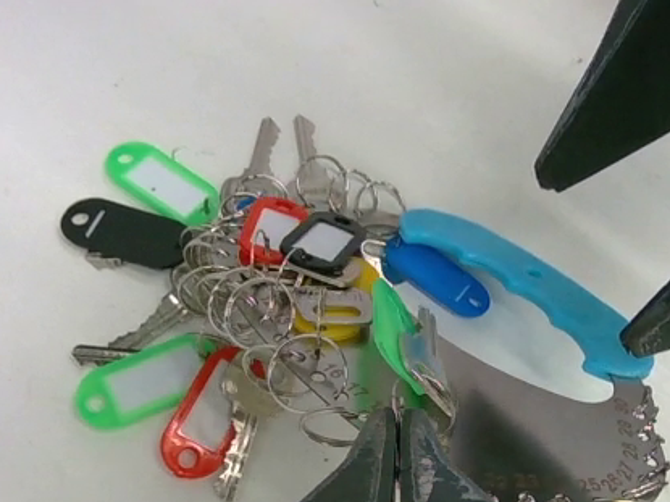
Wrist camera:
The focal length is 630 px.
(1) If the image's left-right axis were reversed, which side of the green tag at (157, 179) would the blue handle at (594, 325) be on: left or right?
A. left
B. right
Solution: A
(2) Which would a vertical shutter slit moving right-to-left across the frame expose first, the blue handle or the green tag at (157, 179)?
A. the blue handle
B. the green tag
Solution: A
